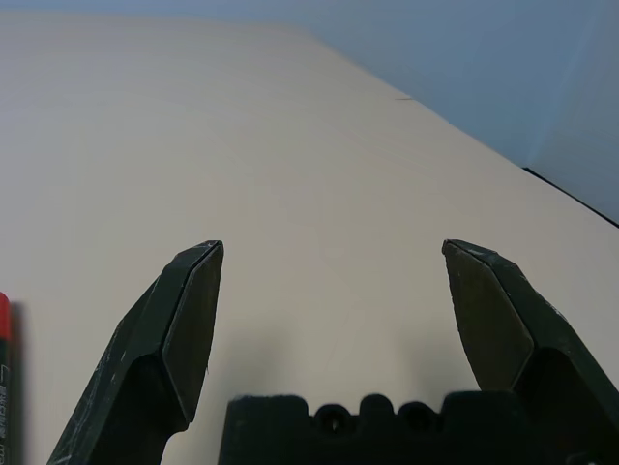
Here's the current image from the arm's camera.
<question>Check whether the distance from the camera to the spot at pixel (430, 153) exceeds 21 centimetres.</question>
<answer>yes</answer>
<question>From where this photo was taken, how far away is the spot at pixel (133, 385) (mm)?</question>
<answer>I'd say 71 millimetres.</answer>
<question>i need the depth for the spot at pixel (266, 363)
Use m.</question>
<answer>Looks like 0.158 metres.</answer>
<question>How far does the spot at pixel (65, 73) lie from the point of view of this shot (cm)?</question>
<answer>47.7 centimetres or so.</answer>
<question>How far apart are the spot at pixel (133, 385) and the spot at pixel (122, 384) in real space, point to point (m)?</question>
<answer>0.004 metres or so.</answer>
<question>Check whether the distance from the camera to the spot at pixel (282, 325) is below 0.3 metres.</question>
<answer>yes</answer>
